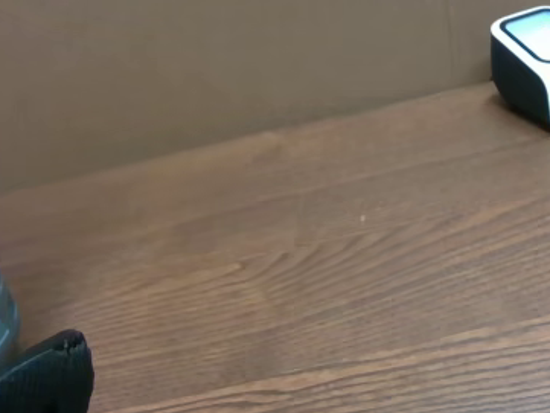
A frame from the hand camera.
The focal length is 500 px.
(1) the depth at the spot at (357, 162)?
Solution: 50.7 cm
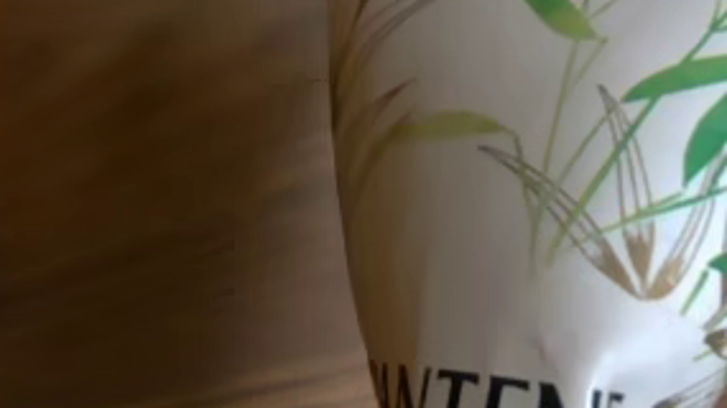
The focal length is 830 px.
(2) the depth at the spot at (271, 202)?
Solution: 29.1 cm
